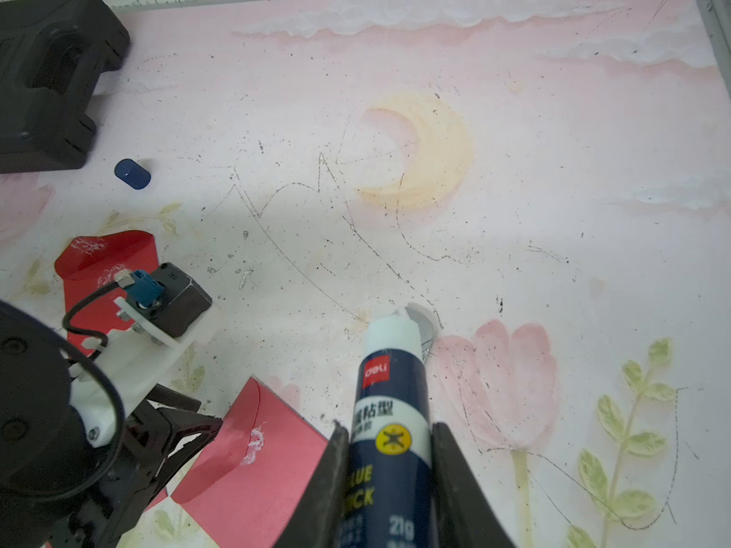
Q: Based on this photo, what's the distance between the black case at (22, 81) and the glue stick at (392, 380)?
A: 57.0 cm
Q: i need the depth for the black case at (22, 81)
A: 39.3 cm
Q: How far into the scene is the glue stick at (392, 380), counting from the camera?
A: 9.8 cm
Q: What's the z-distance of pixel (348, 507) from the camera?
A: 6.8 cm
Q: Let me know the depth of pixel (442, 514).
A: 6.6 cm
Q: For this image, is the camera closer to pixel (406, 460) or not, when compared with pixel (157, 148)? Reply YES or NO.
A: YES
